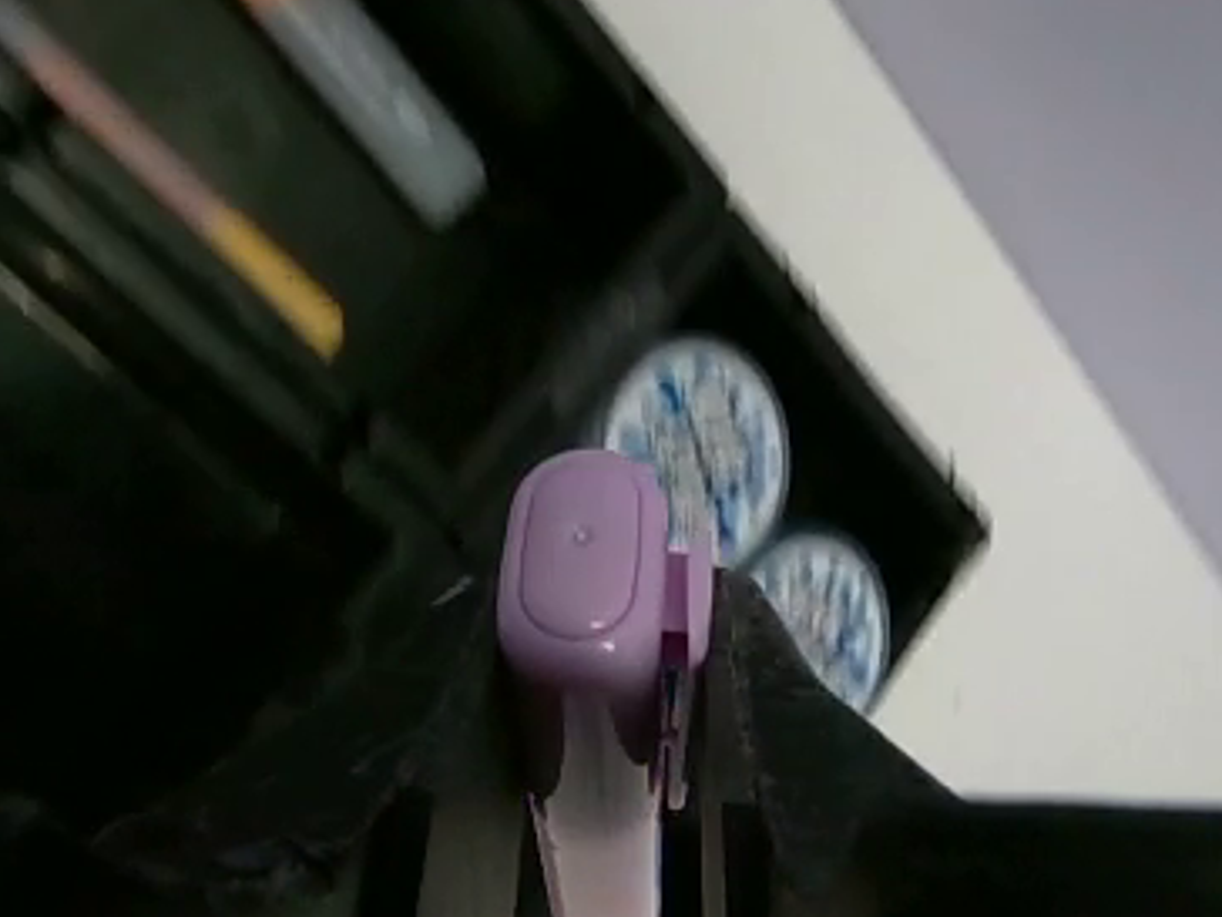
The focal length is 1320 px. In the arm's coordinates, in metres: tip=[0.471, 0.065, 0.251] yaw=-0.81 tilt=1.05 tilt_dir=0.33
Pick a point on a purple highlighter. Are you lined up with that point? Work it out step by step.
Purple highlighter: pixel (592, 609)
Spot straight below the gripper: (114, 528)
Offset right in the image ≈ -0.021 m, after correcting for the viewing angle (in raw pixels, the point is right of the landing spot)
Offset up in the image ≈ 0.002 m
Image right, in the arm's axes = (cos(yaw), sin(yaw)) = (cos(-0.81), sin(-0.81)) = (0.689, -0.724)
Image up, in the arm's axes = (-sin(yaw), cos(yaw)) = (0.724, 0.689)
Move = offset right * image right + offset up * image up = -0.021 * (0.689, -0.724) + 0.002 * (0.724, 0.689) = (-0.013, 0.017) m
New position = tip + move = (0.471, 0.065) + (-0.013, 0.017) = (0.458, 0.082) m
Distance to move = sqrt((-0.013)^2 + 0.017^2) = 0.021 m
Lined up (within 0.02 m)? 0.021 >= 0.02, so no
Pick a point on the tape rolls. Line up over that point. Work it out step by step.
Tape rolls: pixel (703, 438)
Spot straight below the gripper: (114, 528)
Offset right in the image ≈ 0.133 m
Offset up in the image ≈ 0.025 m
Image right, in the arm's axes = (cos(yaw), sin(yaw)) = (cos(-0.81), sin(-0.81)) = (0.689, -0.724)
Image up, in the arm's axes = (-sin(yaw), cos(yaw)) = (0.724, 0.689)
Move = offset right * image right + offset up * image up = 0.133 * (0.689, -0.724) + 0.025 * (0.724, 0.689) = (0.110, -0.079) m
New position = tip + move = (0.471, 0.065) + (0.110, -0.079) = (0.581, -0.014) m
Distance to move = sqrt(0.110^2 + (-0.079)^2) = 0.135 m
Lined up already (within 0.02 m)? 0.135 >= 0.02, so no
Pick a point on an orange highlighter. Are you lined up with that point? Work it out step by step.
Orange highlighter: pixel (300, 1)
Spot straight below the gripper: (114, 528)
Offset right in the image ≈ 0.037 m
Offset up in the image ≈ 0.139 m
Image right, in the arm's axes = (cos(yaw), sin(yaw)) = (cos(-0.81), sin(-0.81)) = (0.689, -0.724)
Image up, in the arm's axes = (-sin(yaw), cos(yaw)) = (0.724, 0.689)
Move = offset right * image right + offset up * image up = 0.037 * (0.689, -0.724) + 0.139 * (0.724, 0.689) = (0.126, 0.069) m
New position = tip + move = (0.471, 0.065) + (0.126, 0.069) = (0.597, 0.134) m
Distance to move = sqrt(0.126^2 + 0.069^2) = 0.144 m
Lined up (within 0.02 m)? 0.144 >= 0.02, so no
